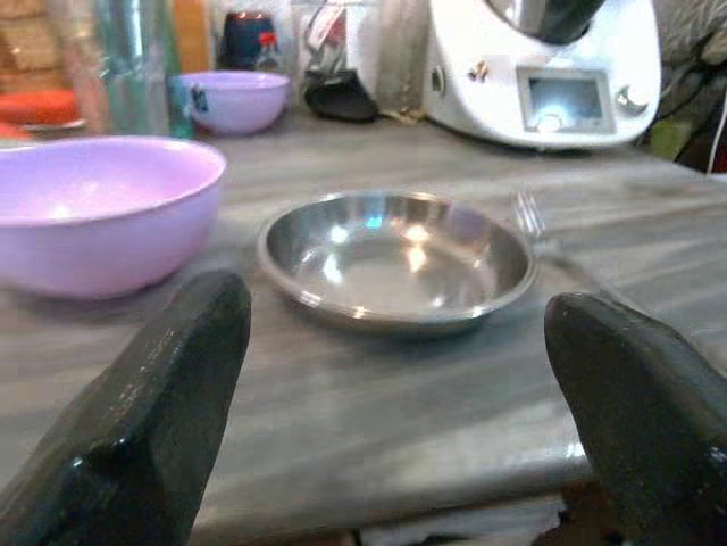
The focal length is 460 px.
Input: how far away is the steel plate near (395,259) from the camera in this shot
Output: 30 centimetres
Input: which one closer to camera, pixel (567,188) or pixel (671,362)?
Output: Pixel (671,362)
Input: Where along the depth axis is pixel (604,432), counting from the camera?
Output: 8 centimetres
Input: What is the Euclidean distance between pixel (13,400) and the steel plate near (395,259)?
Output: 21 centimetres
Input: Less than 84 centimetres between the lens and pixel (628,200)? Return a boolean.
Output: True
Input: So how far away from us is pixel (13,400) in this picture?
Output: 19 centimetres
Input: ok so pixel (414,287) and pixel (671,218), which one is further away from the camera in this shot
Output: Pixel (671,218)
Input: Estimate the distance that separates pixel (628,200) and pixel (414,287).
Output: 28 centimetres
